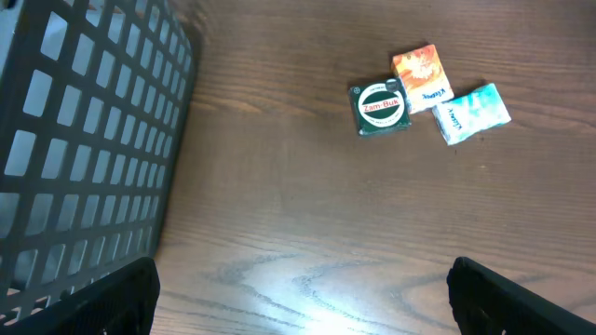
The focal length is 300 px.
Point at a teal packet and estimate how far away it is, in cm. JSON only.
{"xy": [472, 113], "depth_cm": 35.4}
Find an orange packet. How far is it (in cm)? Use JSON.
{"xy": [416, 65], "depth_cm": 37.1}
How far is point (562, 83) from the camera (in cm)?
38.4
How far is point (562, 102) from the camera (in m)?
0.381
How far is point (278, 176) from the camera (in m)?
0.394
